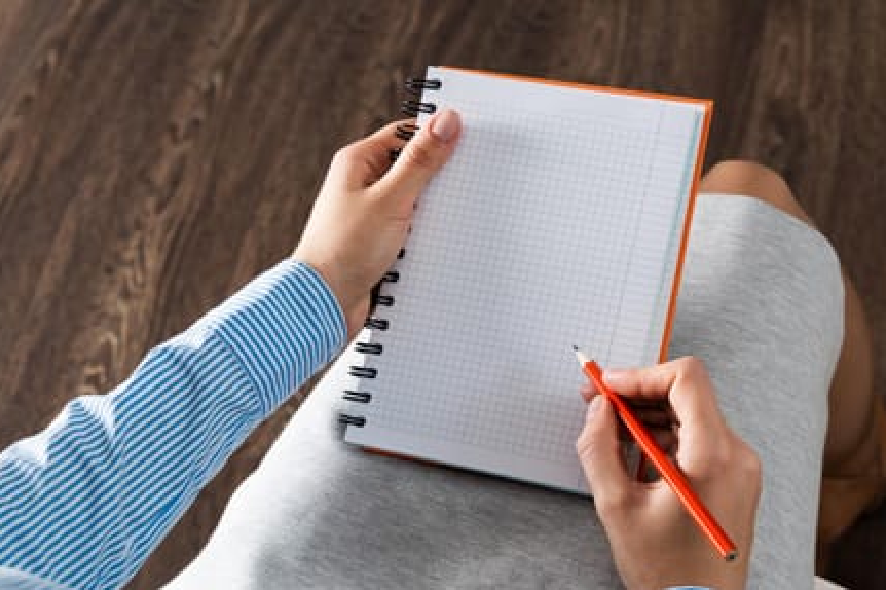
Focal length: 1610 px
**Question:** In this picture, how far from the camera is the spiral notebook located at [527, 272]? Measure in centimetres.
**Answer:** 84.8 centimetres.

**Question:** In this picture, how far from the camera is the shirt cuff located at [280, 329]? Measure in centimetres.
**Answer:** 83.0 centimetres.

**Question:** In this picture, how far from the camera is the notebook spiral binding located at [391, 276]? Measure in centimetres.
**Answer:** 85.8 centimetres.

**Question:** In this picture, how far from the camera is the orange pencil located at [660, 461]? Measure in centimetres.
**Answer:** 76.8 centimetres.

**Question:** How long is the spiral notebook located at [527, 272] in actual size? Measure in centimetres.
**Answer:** 21.8 centimetres.

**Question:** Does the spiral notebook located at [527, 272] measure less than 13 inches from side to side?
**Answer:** Yes.

